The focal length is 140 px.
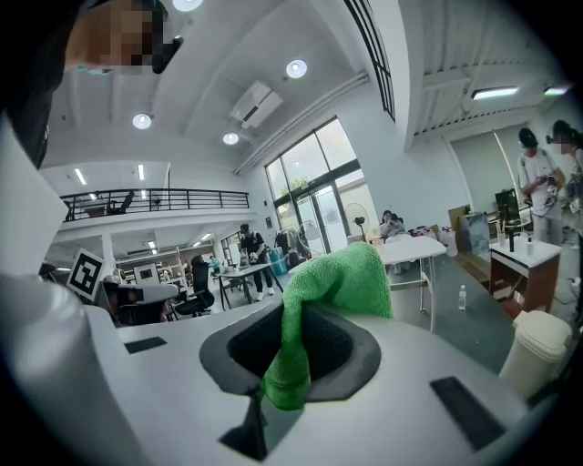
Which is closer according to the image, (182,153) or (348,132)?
(348,132)

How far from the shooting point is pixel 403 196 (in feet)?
9.07

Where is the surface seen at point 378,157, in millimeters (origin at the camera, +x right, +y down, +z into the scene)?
(2220, -1980, 2961)

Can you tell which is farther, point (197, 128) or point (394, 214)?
point (197, 128)

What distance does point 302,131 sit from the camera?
13.488 ft

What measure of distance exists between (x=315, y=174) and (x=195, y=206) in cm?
439.0

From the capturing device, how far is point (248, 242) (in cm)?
271.3

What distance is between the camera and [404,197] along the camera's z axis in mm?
2734

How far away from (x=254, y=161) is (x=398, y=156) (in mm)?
5049

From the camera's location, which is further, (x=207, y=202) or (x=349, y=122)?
(x=207, y=202)

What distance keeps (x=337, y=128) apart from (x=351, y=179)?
181.4 cm

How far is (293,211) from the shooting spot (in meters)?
5.09

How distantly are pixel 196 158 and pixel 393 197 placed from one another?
6774 millimetres

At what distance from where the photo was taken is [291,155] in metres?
4.91

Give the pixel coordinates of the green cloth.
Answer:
[339, 278]

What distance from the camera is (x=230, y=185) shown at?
17.988 feet

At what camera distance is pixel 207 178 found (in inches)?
187.95

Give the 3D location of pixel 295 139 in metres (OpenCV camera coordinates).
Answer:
(0.108, -3.430, 4.470)
